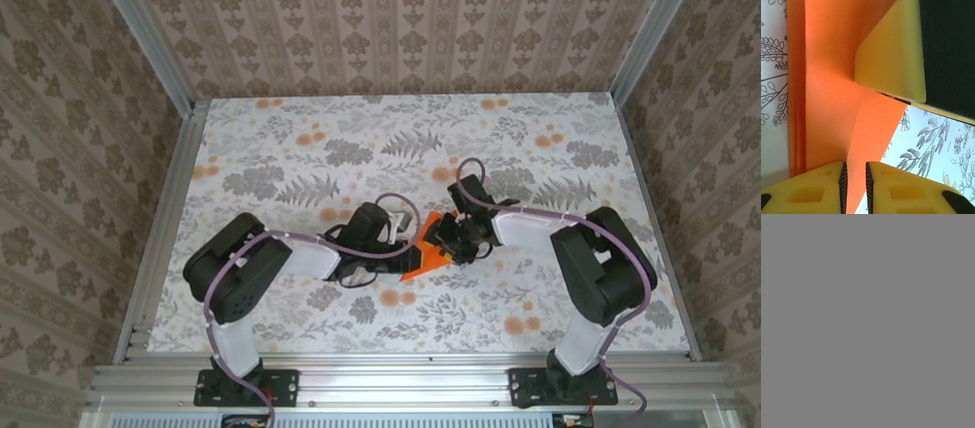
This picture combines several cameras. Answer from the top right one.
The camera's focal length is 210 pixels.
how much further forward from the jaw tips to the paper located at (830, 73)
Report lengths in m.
0.012m.

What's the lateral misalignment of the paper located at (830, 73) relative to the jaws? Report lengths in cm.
Left by 1.1cm.

